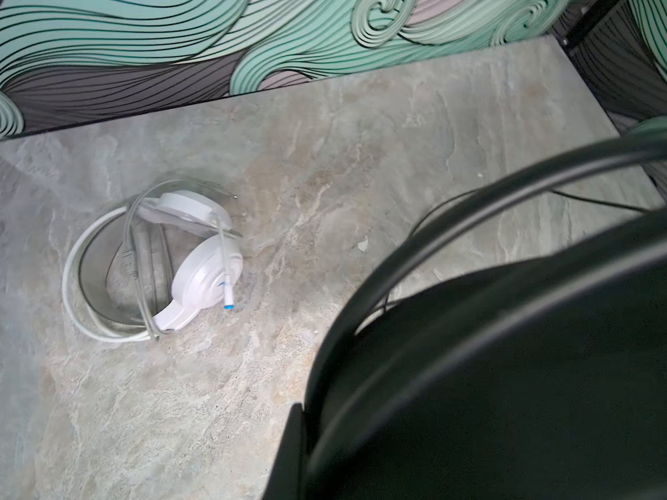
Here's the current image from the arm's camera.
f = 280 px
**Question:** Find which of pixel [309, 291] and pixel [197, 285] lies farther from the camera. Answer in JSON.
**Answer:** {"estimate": "pixel [309, 291]"}

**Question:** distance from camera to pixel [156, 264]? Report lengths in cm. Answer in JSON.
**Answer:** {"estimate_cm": 38.7}

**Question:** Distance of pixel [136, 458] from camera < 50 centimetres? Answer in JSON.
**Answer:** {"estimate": true}

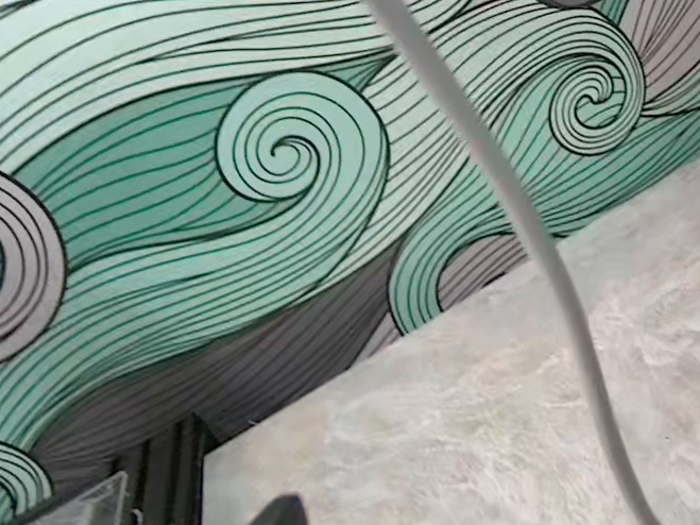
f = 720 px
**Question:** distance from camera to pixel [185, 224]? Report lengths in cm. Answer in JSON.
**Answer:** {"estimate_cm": 71.5}

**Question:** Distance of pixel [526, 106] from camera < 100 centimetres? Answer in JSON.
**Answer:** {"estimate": true}

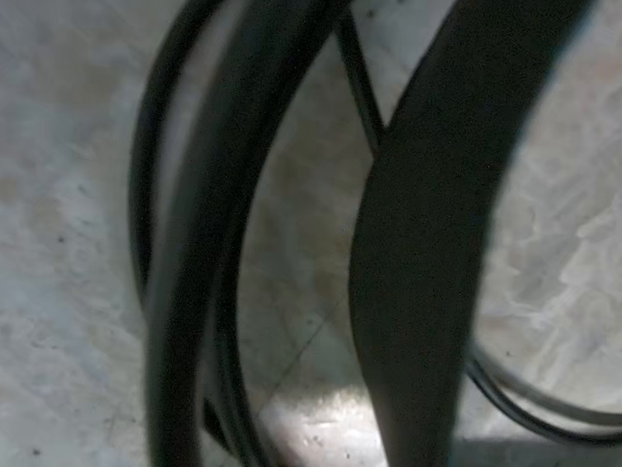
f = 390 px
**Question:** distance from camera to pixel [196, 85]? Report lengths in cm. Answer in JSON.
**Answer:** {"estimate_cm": 7.4}

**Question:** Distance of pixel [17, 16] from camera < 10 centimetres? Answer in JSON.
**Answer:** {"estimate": true}

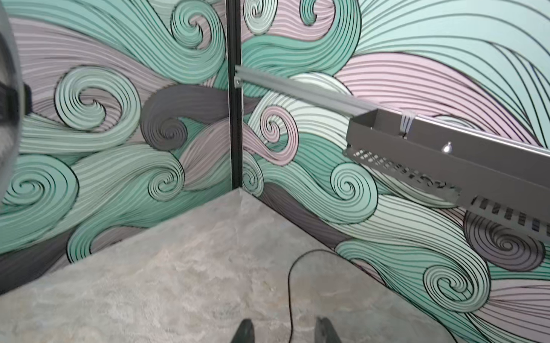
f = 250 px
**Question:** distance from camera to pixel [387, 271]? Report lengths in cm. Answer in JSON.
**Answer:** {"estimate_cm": 63.2}

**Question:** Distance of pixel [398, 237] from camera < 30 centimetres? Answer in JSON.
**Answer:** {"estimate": false}

